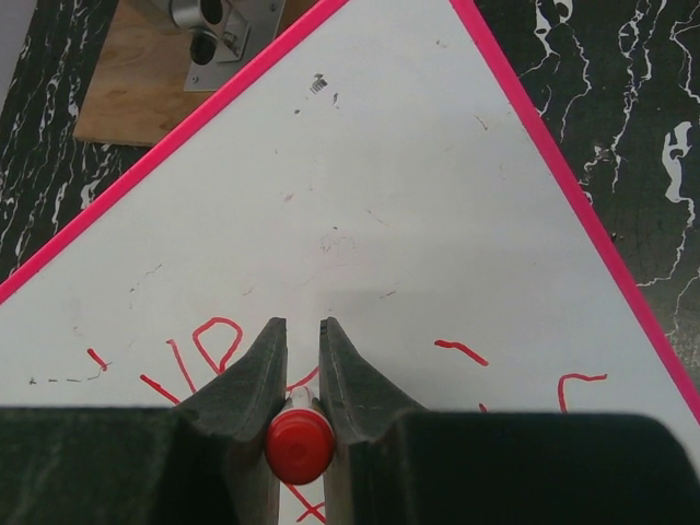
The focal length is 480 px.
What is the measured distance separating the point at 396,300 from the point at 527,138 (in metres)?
0.077

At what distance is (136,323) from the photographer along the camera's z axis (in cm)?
19.6

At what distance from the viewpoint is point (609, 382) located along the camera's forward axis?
21.1 centimetres

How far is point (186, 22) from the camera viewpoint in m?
0.412

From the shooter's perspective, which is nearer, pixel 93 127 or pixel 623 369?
pixel 623 369

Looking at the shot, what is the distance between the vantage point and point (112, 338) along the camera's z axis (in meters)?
0.198

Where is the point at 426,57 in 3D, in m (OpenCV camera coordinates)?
(0.025, -0.069, 0.161)

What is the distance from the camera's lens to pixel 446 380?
0.210m

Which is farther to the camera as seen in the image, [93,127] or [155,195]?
[93,127]

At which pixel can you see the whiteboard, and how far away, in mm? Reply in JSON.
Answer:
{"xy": [370, 197], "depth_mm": 180}

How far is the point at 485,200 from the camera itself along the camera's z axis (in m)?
0.182

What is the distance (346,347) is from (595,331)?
133mm

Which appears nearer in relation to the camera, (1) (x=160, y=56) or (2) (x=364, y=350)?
(2) (x=364, y=350)

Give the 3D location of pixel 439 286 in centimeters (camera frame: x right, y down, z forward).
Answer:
(3.5, 0.9, 19.4)

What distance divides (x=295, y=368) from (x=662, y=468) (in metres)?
0.182

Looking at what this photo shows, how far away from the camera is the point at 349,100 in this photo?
0.166 m

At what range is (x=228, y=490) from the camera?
0.171 ft

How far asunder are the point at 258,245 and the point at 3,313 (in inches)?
4.60

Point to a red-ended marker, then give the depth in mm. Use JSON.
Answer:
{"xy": [300, 443], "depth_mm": 85}
